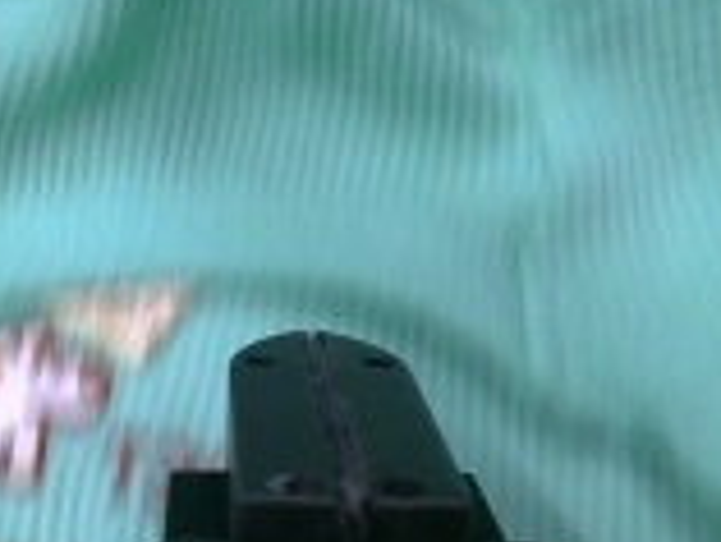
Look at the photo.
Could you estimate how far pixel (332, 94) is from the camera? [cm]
16.3
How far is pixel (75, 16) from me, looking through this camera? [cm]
16.4
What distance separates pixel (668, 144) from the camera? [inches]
6.3
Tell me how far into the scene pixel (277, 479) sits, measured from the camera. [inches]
2.9
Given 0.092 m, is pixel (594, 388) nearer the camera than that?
No.
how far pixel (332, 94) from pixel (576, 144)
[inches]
1.5
